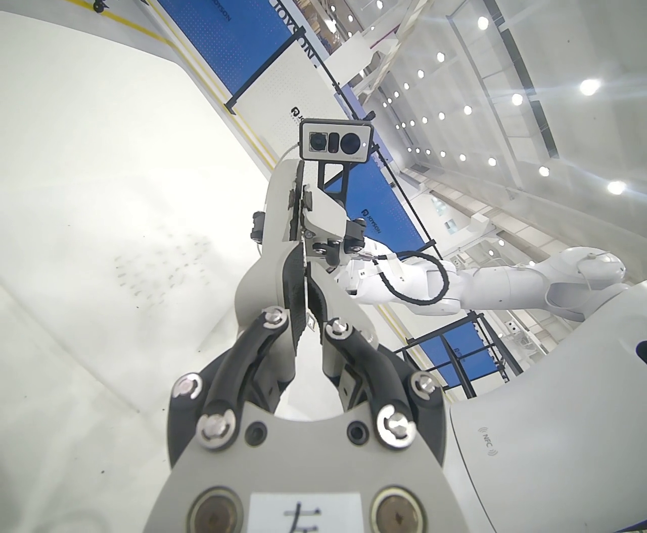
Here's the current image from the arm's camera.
Query: Is it pixel (279,218) or pixel (186,125) that's closer to the camera? Answer in JSON.
Result: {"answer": "pixel (279,218)"}
Query: Is it pixel (196,224) or pixel (466,172) that's closer to the camera? Answer in JSON.
Result: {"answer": "pixel (196,224)"}
Query: Is it pixel (531,148) or pixel (418,161) that's closer to the camera? Answer in JSON.
Result: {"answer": "pixel (531,148)"}
Query: From the camera, how far is pixel (243,134) (metres)? Roughly is fine. Answer in JSON.
Result: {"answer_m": 2.8}
Query: Please estimate how far pixel (531,148) lies from pixel (279,218). Give it in metres. Roughly is fine. Answer in JSON.
Result: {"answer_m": 7.6}
Query: How far is pixel (418,161) to pixel (243,134) (metres)? Roughly is fine. Answer in JSON.
Result: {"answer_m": 6.8}
